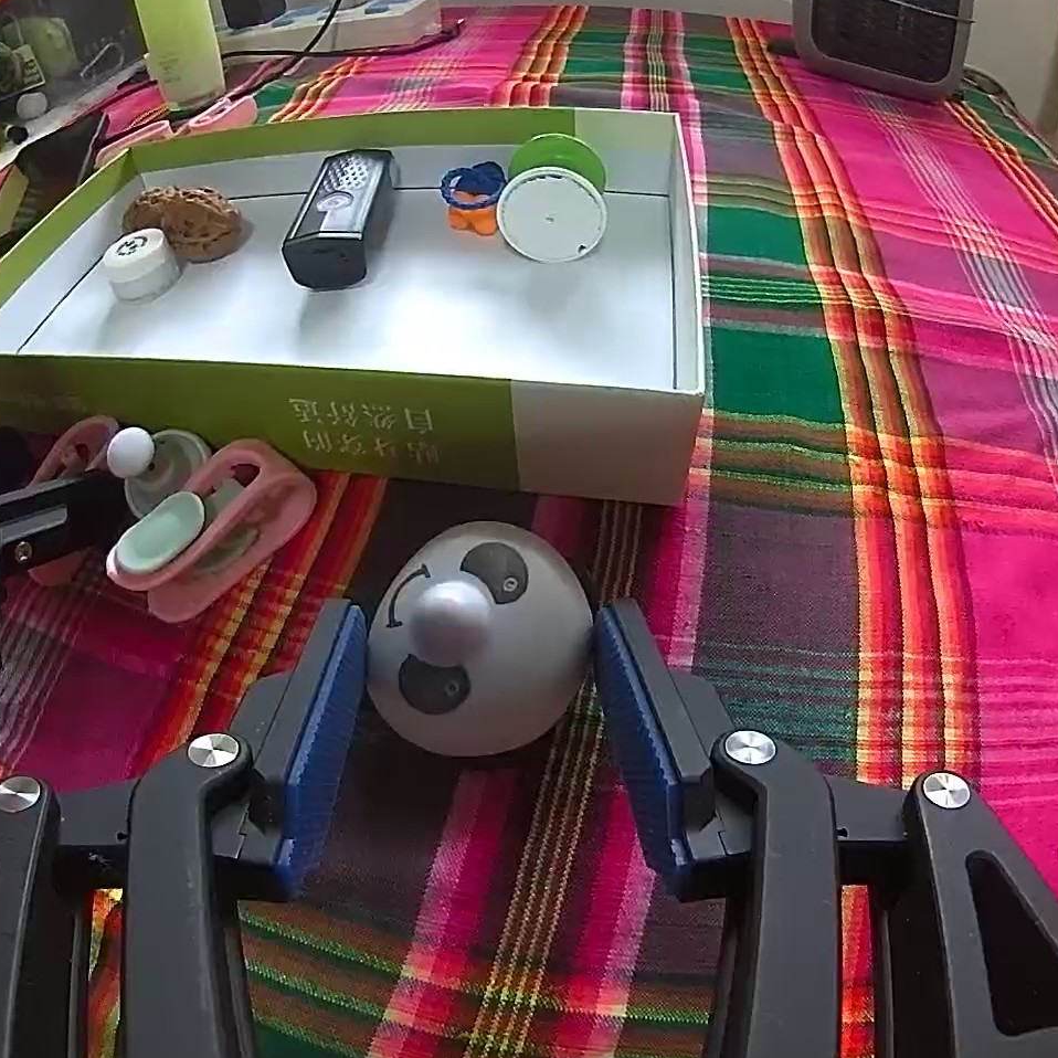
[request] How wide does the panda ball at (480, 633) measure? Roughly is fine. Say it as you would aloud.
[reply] four centimetres
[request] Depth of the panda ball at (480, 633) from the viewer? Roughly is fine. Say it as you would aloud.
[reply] eleven centimetres
